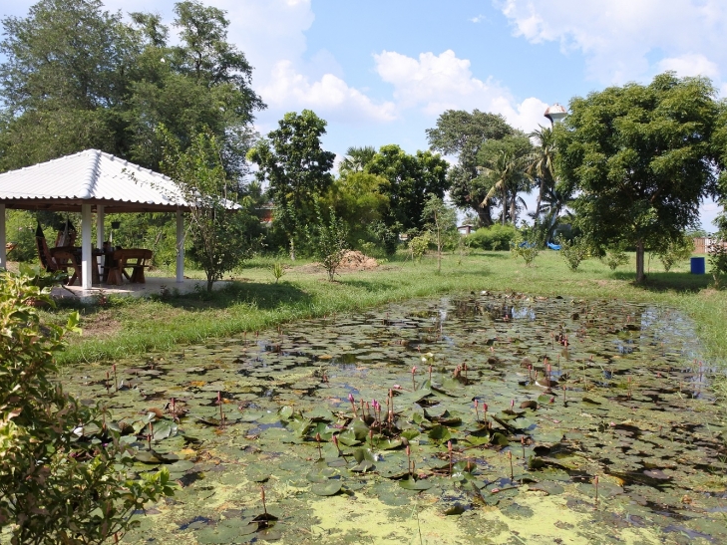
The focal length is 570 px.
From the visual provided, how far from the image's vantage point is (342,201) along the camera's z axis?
81.4 feet

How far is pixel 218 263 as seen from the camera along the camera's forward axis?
37.0 feet

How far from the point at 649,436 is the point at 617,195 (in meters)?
13.0

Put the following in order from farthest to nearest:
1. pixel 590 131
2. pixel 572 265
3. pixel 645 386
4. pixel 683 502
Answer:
pixel 572 265
pixel 590 131
pixel 645 386
pixel 683 502

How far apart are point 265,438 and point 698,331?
8.26 metres

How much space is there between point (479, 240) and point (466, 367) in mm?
28330

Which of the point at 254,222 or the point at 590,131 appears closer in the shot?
the point at 590,131

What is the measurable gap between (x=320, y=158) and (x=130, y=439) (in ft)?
65.4

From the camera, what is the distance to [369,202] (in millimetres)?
25252

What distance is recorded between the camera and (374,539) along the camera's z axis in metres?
3.11

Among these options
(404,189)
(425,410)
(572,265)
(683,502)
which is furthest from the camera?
(404,189)

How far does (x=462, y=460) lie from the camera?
4.02 metres

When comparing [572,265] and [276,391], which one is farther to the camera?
[572,265]

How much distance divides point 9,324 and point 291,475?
8.17 ft

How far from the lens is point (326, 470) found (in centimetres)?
385

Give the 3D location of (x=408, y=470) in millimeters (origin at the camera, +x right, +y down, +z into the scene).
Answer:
(301, 1333, 3861)

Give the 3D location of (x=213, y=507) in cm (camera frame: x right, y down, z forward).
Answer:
(-90, 141, 344)

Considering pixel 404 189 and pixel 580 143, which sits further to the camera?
pixel 404 189

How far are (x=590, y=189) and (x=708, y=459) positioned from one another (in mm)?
12701

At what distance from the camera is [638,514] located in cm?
340

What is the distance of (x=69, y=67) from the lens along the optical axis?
23.4 meters

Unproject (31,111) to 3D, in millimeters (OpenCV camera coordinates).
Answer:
(-13496, -6565, 23277)

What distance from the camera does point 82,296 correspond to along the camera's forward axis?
964 cm
